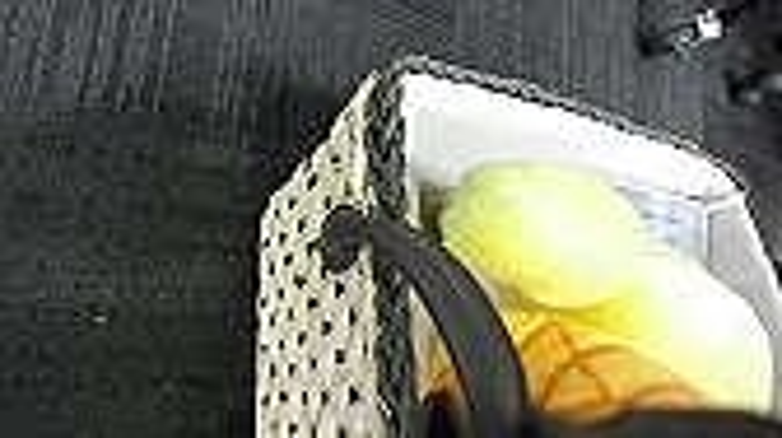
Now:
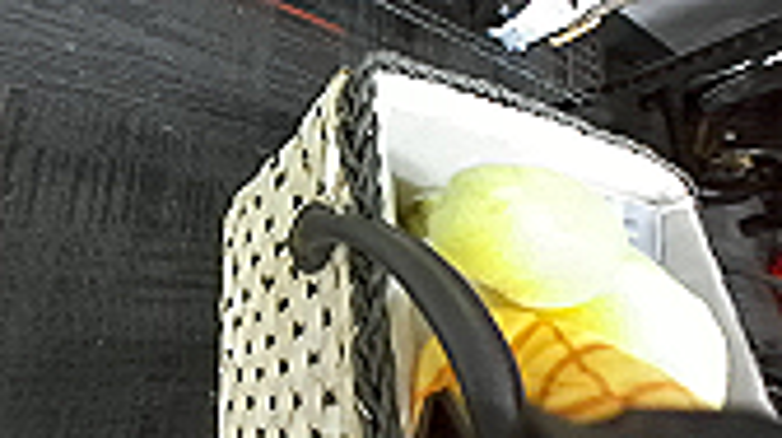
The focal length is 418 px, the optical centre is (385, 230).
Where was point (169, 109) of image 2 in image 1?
out of view
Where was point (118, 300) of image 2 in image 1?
[135, 240]
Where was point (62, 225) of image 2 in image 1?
[34, 96]
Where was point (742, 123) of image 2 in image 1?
out of view
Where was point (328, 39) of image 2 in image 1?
out of view
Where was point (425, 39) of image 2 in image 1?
out of view
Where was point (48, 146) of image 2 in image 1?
out of view
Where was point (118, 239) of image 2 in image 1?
[136, 134]
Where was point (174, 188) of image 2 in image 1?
[230, 59]
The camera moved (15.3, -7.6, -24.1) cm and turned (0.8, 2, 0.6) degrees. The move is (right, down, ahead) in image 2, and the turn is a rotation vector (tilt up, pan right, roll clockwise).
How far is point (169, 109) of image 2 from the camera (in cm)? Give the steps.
Same point in image 1: out of view, so can't triangulate
Estimated depth: about 58.6 cm
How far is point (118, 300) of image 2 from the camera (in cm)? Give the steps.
Same point in image 1: (135, 240)
Lens distortion: small
With the camera's turn undone = (135, 240) rotated by (-0.8, -2, -0.6) degrees = (115, 249)
Disparity in y = 249 - 300 = -51 px
Pixels from centre = 249 - 230 = 19 px
Depth = (focal length * move down - pixels from centre * move ahead) / disparity = (418 * (-7.6) - 19 * (-24.1)) / (-51) = (-3176.8 - (-457.9)) / (-51) = -2718.9 / (-51) = 53.3 cm
